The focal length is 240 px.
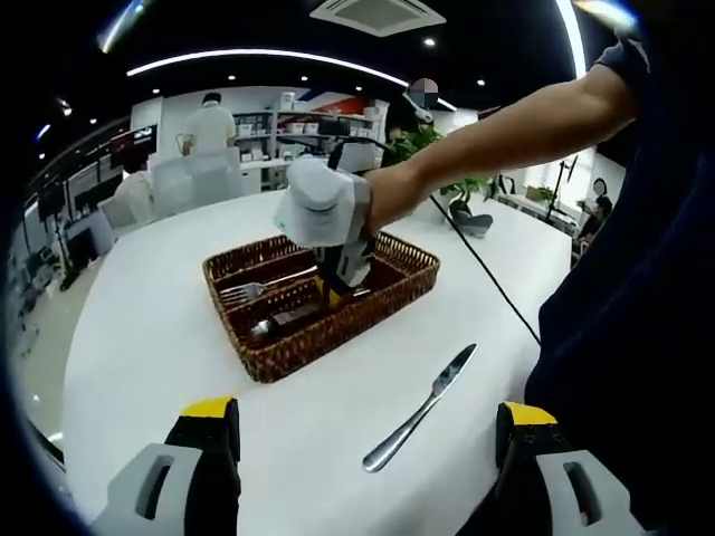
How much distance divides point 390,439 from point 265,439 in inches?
4.72

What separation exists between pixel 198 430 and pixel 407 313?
0.322 metres

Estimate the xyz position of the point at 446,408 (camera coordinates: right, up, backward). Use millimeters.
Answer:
(83, -133, -226)

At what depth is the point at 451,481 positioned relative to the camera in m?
0.155

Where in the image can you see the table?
(145,346)

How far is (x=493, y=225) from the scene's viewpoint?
35.44 inches

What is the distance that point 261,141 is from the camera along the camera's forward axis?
130.78 inches

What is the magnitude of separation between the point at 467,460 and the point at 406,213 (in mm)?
253

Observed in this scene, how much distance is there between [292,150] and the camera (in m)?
2.783

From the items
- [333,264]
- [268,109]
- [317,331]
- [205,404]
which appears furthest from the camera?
[268,109]

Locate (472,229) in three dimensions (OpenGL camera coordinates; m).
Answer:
(0.337, 0.193, -0.716)

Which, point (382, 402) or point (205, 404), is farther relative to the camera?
point (382, 402)

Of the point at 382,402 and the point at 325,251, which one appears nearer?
the point at 382,402

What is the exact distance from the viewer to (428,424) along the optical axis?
0.208 metres

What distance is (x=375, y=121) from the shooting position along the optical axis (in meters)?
4.228

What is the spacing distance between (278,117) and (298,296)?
459.8 cm

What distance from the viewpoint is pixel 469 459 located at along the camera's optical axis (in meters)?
0.173

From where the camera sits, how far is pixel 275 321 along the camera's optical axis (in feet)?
0.915
